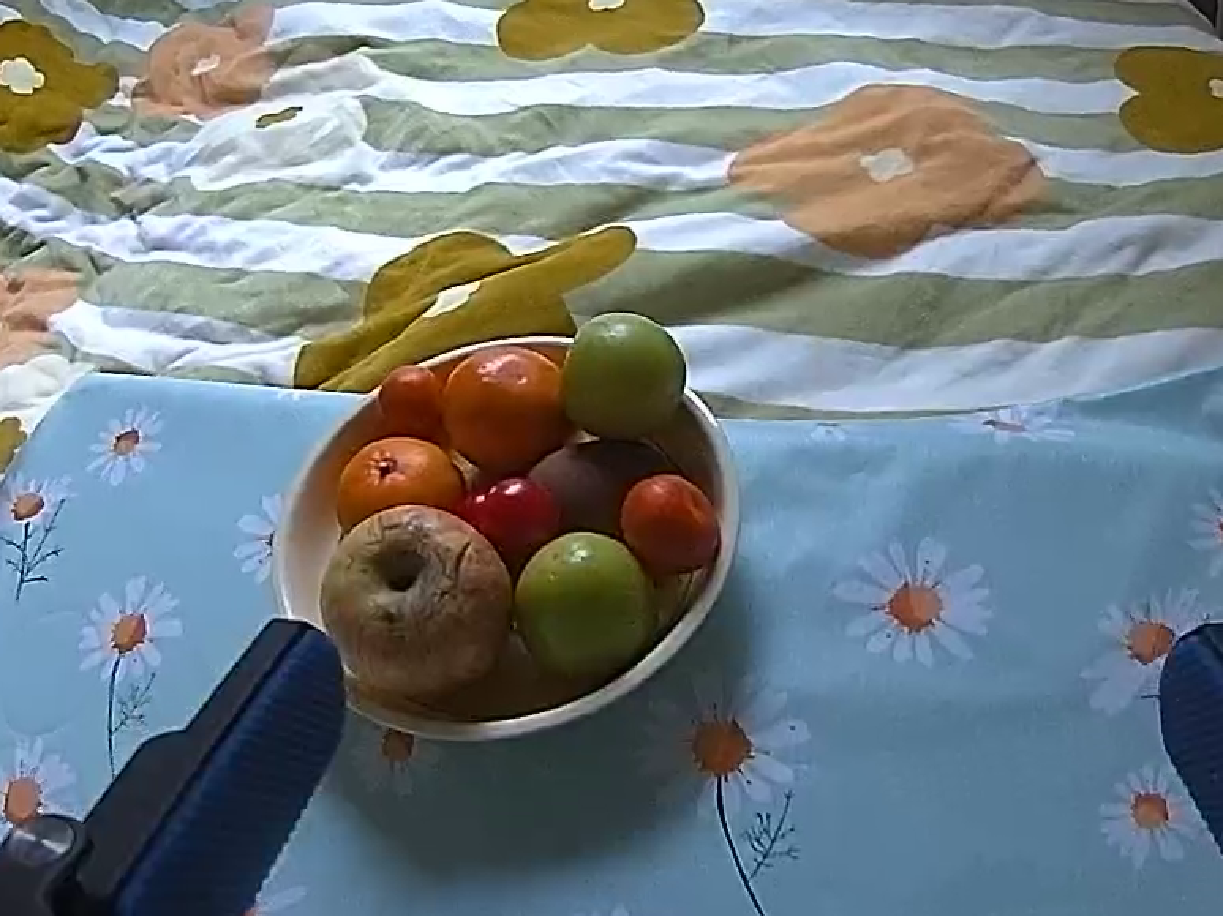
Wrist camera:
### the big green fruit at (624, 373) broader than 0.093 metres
no

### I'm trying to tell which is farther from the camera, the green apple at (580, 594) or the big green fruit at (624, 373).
the big green fruit

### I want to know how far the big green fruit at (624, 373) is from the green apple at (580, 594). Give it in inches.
3.9 inches

